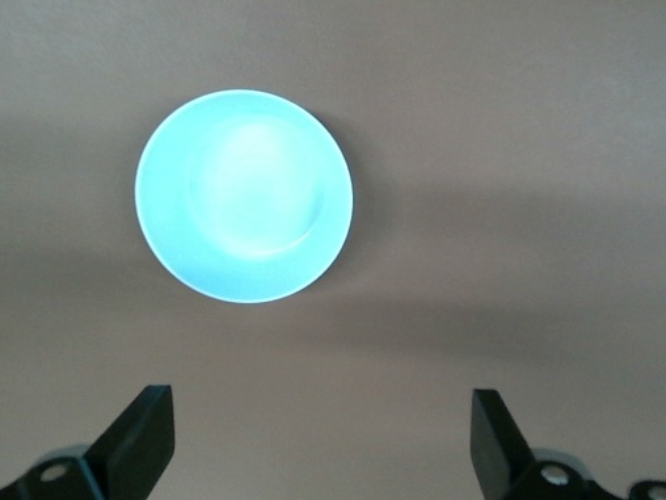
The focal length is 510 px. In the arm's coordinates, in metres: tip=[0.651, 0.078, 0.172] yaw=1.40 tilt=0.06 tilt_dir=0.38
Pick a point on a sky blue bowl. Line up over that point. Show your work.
Sky blue bowl: pixel (245, 185)
Where the gripper would land: (333, 260)
Offset right in the image: about -0.053 m
Offset up in the image: about 0.051 m
Image right, in the arm's axes = (cos(yaw), sin(yaw)) = (cos(1.40), sin(1.40)) = (0.170, 0.985)
Image up, in the arm's axes = (-sin(yaw), cos(yaw)) = (-0.985, 0.170)
Move = offset right * image right + offset up * image up = -0.053 * (0.170, 0.985) + 0.051 * (-0.985, 0.170) = (-0.059, -0.044) m
Goal = tip + move = (0.651, 0.078) + (-0.059, -0.044) = (0.592, 0.034) m
Distance to move = sqrt((-0.059)^2 + (-0.044)^2) = 0.074 m
Lined up before the move (within 0.02 m)? 0.074 >= 0.02, so no
